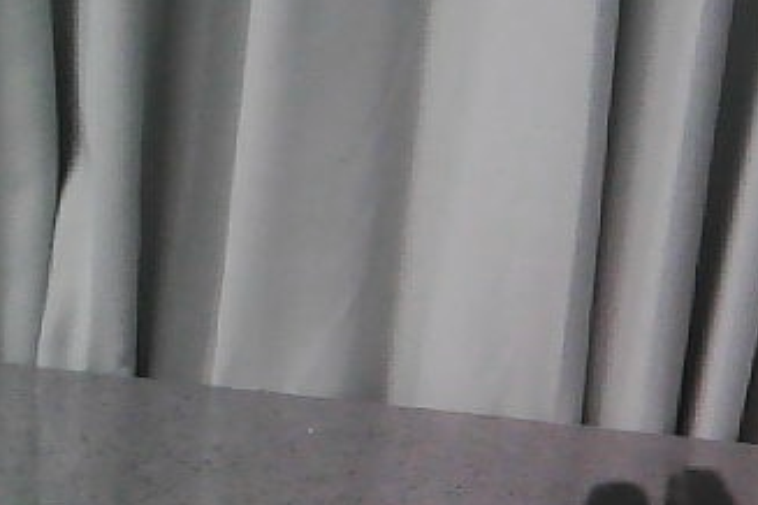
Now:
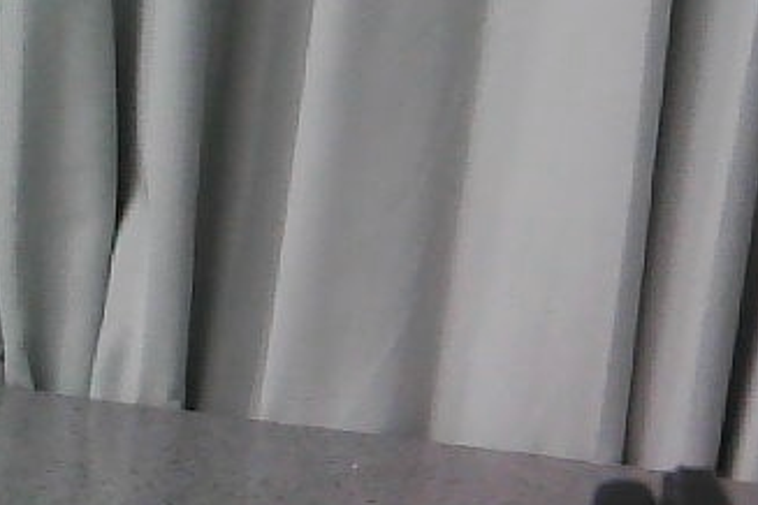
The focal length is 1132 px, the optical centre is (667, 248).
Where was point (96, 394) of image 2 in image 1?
[43, 363]
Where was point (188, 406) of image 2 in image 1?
[139, 373]
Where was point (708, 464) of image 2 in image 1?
[669, 423]
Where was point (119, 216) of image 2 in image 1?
[62, 179]
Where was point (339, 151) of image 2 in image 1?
[287, 111]
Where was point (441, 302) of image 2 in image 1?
[396, 263]
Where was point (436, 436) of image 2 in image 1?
[394, 399]
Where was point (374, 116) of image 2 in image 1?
[322, 75]
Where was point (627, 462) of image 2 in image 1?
[586, 422]
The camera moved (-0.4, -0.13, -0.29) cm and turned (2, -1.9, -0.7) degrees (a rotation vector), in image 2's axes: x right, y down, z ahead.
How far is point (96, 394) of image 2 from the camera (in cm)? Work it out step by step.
In image 1: (43, 363)
Lens distortion: small
With the camera's turn undone = (43, 363) rotated by (-2, 1.9, 0.7) degrees = (87, 393)
Shift in x = 87 - 96 = -9 px, too small to triangulate
Depth by eye ≈ 74.8 cm
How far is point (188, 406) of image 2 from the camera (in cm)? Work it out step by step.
In image 1: (139, 373)
Lens distortion: small
With the camera's turn undone = (139, 373) rotated by (-2, 1.9, 0.7) degrees = (180, 405)
Shift in x = 180 - 188 = -8 px, too small to triangulate
Depth by eye ≈ 76.3 cm
